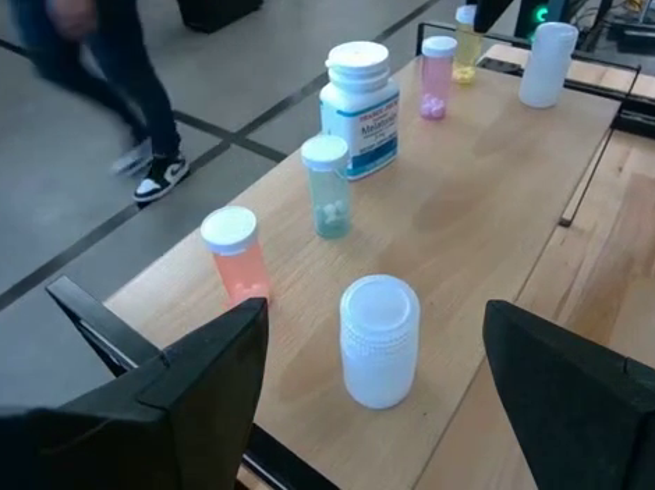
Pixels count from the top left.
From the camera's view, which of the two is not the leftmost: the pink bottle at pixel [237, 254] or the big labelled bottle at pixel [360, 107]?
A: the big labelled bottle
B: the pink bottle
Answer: A
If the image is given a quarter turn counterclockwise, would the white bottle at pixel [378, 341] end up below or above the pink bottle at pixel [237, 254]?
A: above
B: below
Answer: A
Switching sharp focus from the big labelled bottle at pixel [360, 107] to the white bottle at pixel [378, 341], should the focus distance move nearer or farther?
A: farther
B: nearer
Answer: B
